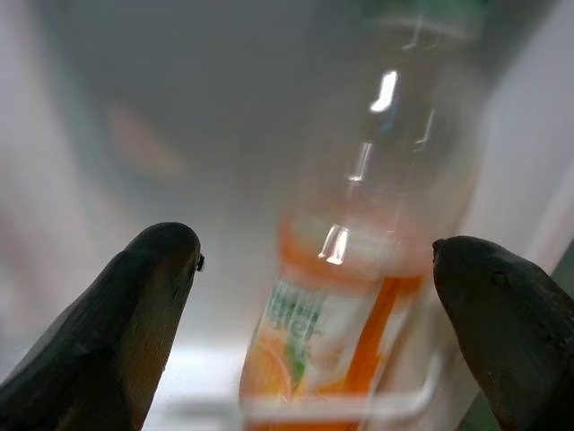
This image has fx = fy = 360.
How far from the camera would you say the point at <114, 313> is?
6.1 cm or so.
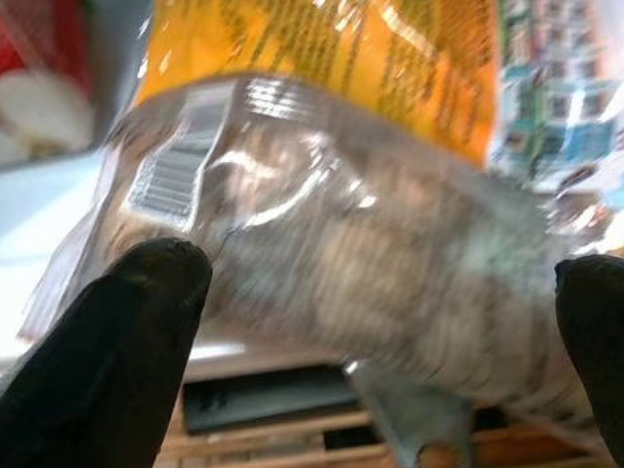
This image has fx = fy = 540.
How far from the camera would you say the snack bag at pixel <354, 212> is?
11.5 cm or so.
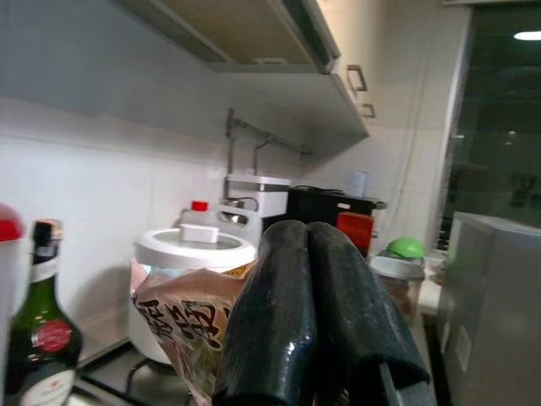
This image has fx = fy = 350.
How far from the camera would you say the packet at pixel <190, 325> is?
12.2 cm or so.
